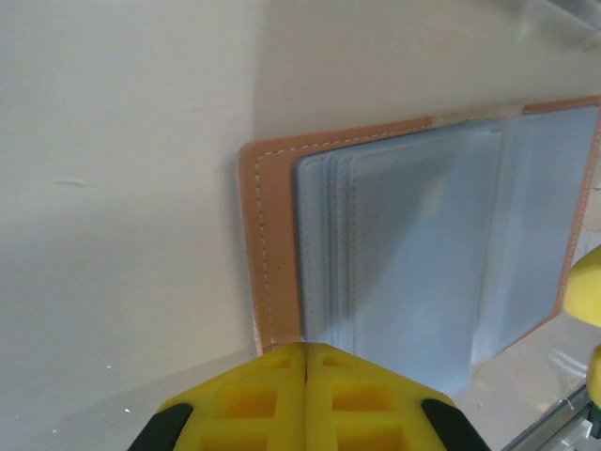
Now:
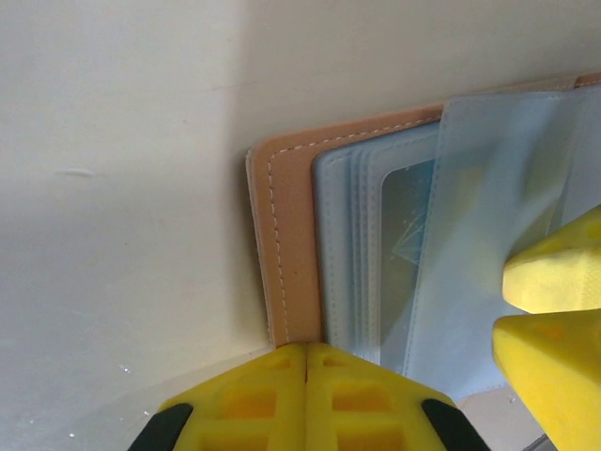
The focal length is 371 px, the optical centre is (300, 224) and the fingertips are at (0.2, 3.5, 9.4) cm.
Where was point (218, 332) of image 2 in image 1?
[204, 329]
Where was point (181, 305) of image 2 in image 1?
[168, 304]
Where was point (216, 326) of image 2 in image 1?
[203, 323]
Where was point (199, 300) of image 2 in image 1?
[186, 298]
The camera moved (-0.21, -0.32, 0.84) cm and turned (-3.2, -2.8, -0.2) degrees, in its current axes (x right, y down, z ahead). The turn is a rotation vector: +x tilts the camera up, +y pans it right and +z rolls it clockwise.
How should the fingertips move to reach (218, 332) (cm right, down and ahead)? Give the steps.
Same point in image 1: (204, 329)
Lens distortion: small
Corrected for the turn = (204, 329) rotated by (3.2, 2.8, 0.2) degrees = (224, 306)
Parallax in y = 306 - 332 = -26 px
Pixels from centre = 306 - 224 = 82 px
Depth = (focal length * move down - pixels from centre * move ahead) / parallax = (371 * (-0.32) - 82 * 0.84) / (-26) = (-118.72 - 68.88) / (-26) = -187.6 / (-26) = 7.2 cm
Right of the camera = (x - centre x) * depth / focal length = (218 - 300) * 7.2 / 371 = -1.6 cm
Down from the camera = (y - centre y) * depth / focal length = (332 - 224) * 7.2 / 371 = 2.1 cm
Offset = (right, down, depth) - fingertips = (-1.6, 2.1, 7.2) - (0.2, 3.5, 9.4) = (-1.8, -1.4, -2.2) cm
Between the fingers? no
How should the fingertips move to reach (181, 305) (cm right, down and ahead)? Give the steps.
Same point in image 1: (168, 304)
Lens distortion: small
Corrected for the turn = (168, 304) rotated by (3.2, 2.8, 0.2) degrees = (189, 281)
Parallax in y = 281 - 305 = -24 px
Pixels from centre = 281 - 224 = 57 px
Depth = (focal length * move down - pixels from centre * move ahead) / parallax = (371 * (-0.32) - 57 * 0.84) / (-24) = (-118.72 - 47.88) / (-24) = -166.6 / (-24) = 6.9 cm
Right of the camera = (x - centre x) * depth / focal length = (181 - 300) * 6.9 / 371 = -2.2 cm
Down from the camera = (y - centre y) * depth / focal length = (305 - 224) * 6.9 / 371 = 1.5 cm
Offset = (right, down, depth) - fingertips = (-2.2, 1.5, 6.9) - (0.2, 3.5, 9.4) = (-2.4, -2.0, -2.5) cm
Between the fingers? no
